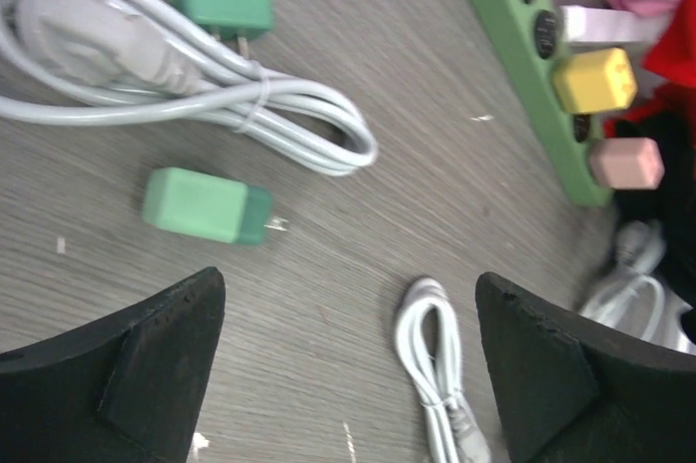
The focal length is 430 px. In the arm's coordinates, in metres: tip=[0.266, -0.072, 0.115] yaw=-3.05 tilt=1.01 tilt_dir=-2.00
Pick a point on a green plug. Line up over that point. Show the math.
Green plug: pixel (207, 206)
Spot straight below the gripper: (231, 253)
Gap right in the picture ~ -0.027 m
Gap up in the picture ~ 0.025 m
Picture right, in the arm's axes = (cos(yaw), sin(yaw)) = (cos(-3.05), sin(-3.05)) = (-0.996, -0.091)
Picture up, in the arm's axes = (-sin(yaw), cos(yaw)) = (0.091, -0.996)
Move = gap right * picture right + gap up * picture up = -0.027 * (-0.996, -0.091) + 0.025 * (0.091, -0.996) = (0.029, -0.022) m
Goal = tip + move = (0.266, -0.072) + (0.029, -0.022) = (0.295, -0.094) m
Distance to move = sqrt(0.029**2 + (-0.022)**2) = 0.036 m
Lined up before the move (within 0.02 m)? 0.036 >= 0.02, so no
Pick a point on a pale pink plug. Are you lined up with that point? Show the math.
Pale pink plug: pixel (626, 163)
Spot straight below the gripper: (231, 253)
Gap right in the picture ~ 0.313 m
Gap up in the picture ~ 0.062 m
Picture right, in the arm's axes = (cos(yaw), sin(yaw)) = (cos(-3.05), sin(-3.05)) = (-0.996, -0.091)
Picture up, in the arm's axes = (-sin(yaw), cos(yaw)) = (0.091, -0.996)
Move = gap right * picture right + gap up * picture up = 0.313 * (-0.996, -0.091) + 0.062 * (0.091, -0.996) = (-0.306, -0.090) m
Goal = tip + move = (0.266, -0.072) + (-0.306, -0.090) = (-0.040, -0.162) m
Distance to move = sqrt((-0.306)**2 + (-0.090)**2) = 0.319 m
Lined up (within 0.02 m)? 0.319 >= 0.02, so no
